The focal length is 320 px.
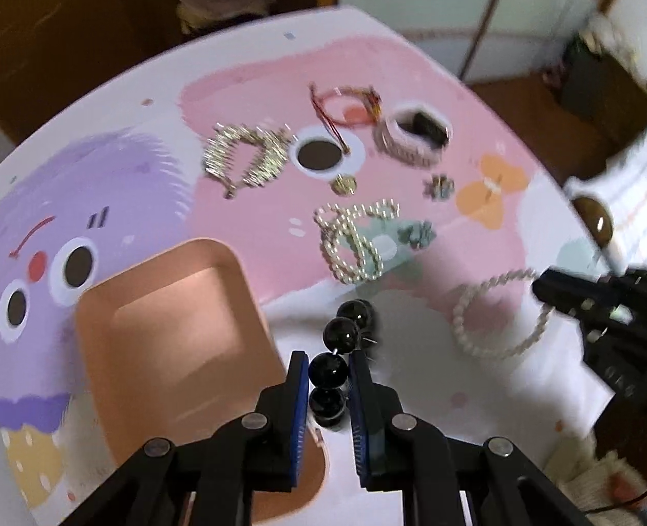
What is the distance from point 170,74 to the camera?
32.1 centimetres

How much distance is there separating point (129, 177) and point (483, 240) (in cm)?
33.6

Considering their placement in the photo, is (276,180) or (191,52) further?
(191,52)

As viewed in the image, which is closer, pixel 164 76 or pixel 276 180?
pixel 276 180

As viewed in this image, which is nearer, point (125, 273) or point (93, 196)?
point (125, 273)

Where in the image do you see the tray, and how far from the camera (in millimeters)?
(170, 340), 206 millimeters

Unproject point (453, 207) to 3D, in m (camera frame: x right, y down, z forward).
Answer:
(0.115, -0.050, 0.262)

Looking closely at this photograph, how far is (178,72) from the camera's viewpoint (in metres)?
0.323

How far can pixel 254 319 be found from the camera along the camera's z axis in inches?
8.49

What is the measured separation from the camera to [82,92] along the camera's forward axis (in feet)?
3.133

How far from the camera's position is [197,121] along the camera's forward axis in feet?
0.945

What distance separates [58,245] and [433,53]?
1.406m

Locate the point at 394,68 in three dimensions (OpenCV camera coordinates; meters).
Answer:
(0.089, -0.245, 0.337)

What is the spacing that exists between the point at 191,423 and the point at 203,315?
0.079 metres

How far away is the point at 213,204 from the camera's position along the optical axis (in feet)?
0.826

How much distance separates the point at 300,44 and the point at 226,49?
9.8cm

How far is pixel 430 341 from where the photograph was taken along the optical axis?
219 mm

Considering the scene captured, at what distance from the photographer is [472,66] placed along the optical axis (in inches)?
48.74
